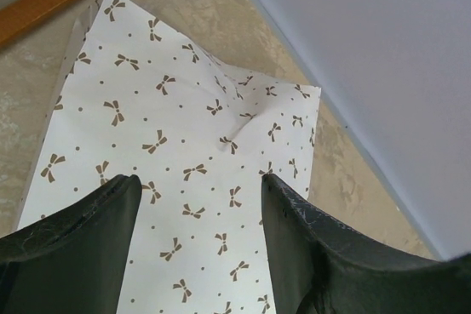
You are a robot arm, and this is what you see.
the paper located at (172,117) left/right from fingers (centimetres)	left by 2.4
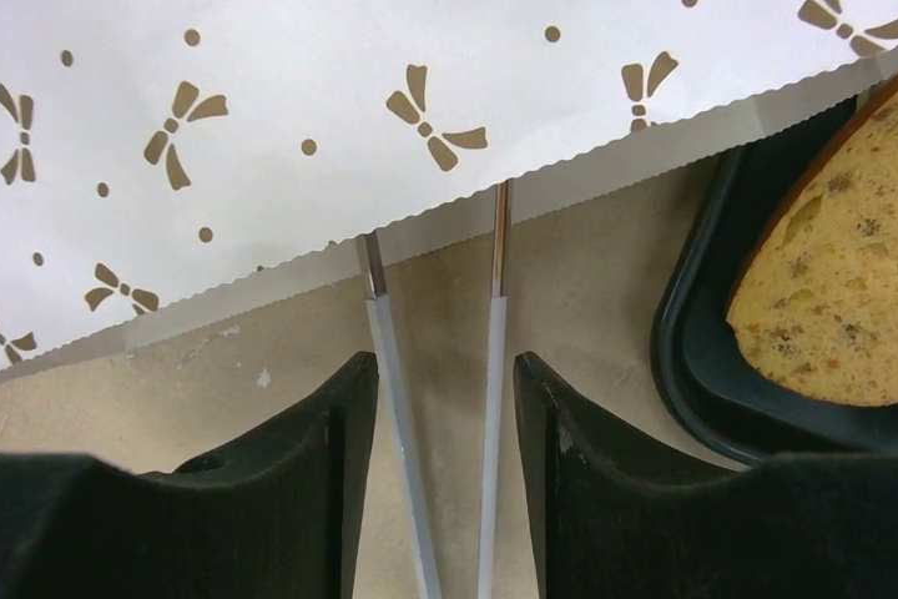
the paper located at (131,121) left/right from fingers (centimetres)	left by 6.0
